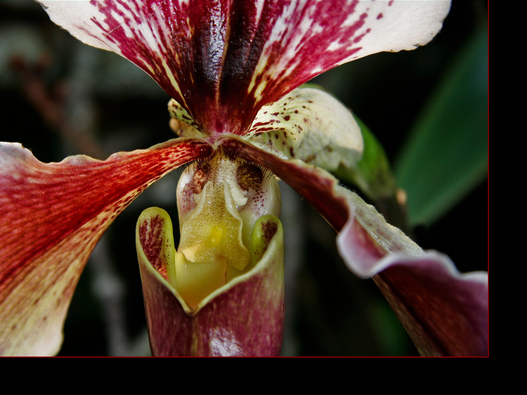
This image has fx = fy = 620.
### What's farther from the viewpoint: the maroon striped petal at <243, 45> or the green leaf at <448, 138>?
green leaf

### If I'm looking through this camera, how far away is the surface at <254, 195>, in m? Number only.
0.101

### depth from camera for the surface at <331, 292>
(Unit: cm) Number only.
19.0

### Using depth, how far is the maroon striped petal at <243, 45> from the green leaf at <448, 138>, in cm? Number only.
6.8

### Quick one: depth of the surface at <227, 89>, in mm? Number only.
90

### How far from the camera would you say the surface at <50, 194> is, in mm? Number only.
91

